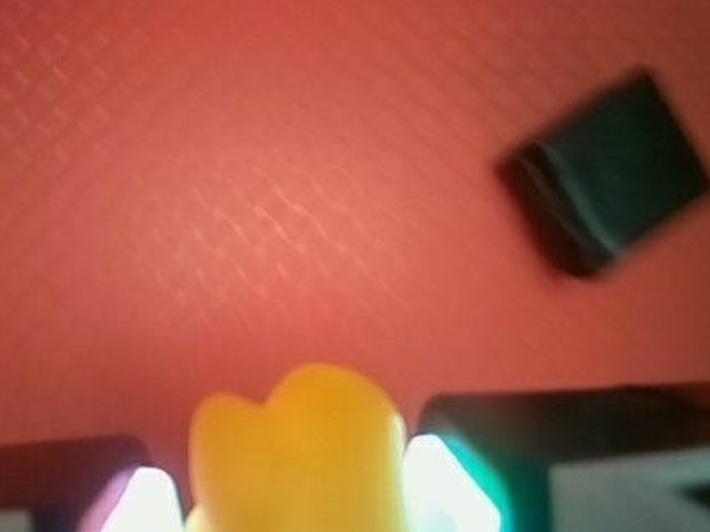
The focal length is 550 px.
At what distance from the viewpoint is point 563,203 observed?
0.502 feet

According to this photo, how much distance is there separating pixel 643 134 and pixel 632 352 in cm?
6.7

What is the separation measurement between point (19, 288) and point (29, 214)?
2.1cm

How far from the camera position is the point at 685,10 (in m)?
0.19

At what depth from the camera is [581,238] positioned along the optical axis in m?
0.15

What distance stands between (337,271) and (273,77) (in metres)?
0.06

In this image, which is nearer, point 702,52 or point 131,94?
point 131,94

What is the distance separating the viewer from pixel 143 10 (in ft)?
0.50

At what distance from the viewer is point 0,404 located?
139 millimetres

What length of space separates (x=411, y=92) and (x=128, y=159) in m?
0.09

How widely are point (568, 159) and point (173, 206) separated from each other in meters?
0.11

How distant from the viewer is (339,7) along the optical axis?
0.17m

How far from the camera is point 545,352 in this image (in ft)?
0.56

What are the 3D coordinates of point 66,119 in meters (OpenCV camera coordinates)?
(-0.081, -0.042, 0.148)

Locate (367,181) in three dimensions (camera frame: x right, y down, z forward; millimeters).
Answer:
(4, -25, 164)

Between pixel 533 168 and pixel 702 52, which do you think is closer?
pixel 533 168

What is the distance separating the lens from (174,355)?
150 millimetres

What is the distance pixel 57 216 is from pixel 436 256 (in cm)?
10.9

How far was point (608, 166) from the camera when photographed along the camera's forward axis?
0.15m

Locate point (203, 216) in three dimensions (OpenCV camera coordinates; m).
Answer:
(-0.043, -0.014, 0.154)
